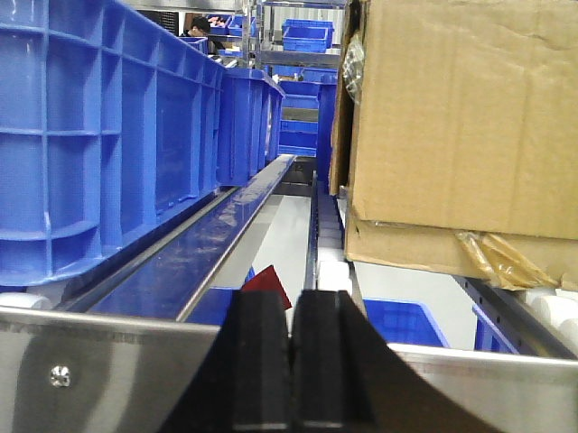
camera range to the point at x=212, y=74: 0.52 metres
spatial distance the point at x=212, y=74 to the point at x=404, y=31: 0.28 metres
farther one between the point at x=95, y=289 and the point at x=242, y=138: the point at x=242, y=138
